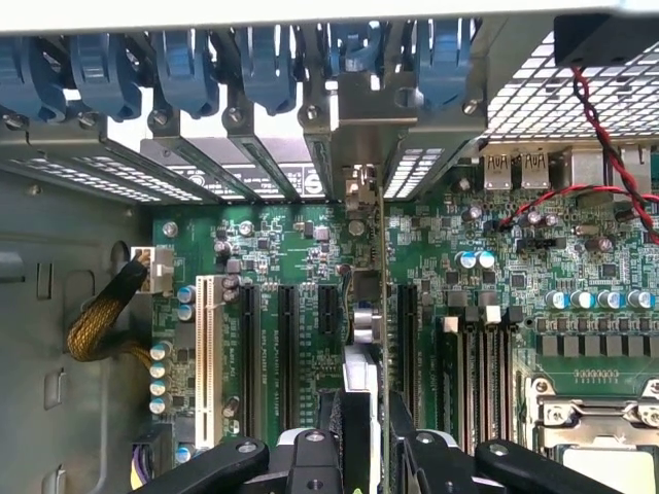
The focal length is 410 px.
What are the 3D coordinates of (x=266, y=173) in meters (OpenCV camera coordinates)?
(-0.024, -0.030, 0.155)

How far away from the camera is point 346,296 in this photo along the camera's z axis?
0.690ft

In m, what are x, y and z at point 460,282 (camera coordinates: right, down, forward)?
(0.069, 0.016, 0.210)

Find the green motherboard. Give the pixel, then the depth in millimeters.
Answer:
[277, 248], 216 millimeters

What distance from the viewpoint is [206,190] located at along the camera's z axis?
0.187 meters

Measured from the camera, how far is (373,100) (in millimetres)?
104

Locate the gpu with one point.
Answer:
(366,325)

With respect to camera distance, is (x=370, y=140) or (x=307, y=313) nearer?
(x=370, y=140)

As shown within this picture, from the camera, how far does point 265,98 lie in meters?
0.097

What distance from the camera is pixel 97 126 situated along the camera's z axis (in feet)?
0.358

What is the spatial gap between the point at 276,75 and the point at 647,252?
0.212 metres

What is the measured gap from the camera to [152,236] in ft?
0.749

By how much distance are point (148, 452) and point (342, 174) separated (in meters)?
0.160

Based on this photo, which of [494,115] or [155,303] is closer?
[494,115]

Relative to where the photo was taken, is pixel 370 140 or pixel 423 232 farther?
pixel 423 232

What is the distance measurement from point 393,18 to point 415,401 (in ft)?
0.603

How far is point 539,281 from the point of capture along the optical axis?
20.7cm

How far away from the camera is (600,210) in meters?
0.207
